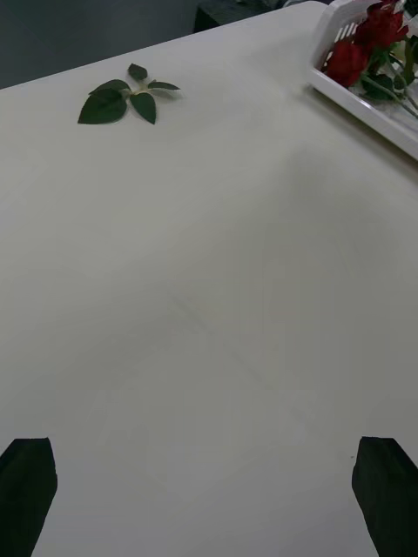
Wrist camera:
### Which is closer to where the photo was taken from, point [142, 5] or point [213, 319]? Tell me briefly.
Point [213, 319], by the look of it.

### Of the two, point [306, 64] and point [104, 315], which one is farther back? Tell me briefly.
Point [306, 64] sits farther back.

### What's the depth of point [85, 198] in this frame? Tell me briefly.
It's roughly 37.2 centimetres from the lens.

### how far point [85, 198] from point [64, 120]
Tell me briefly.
My estimate is 13.1 centimetres.

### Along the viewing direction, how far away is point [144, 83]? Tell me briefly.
Around 49.9 centimetres.

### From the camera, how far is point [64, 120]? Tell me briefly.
The depth is 42.3 centimetres.

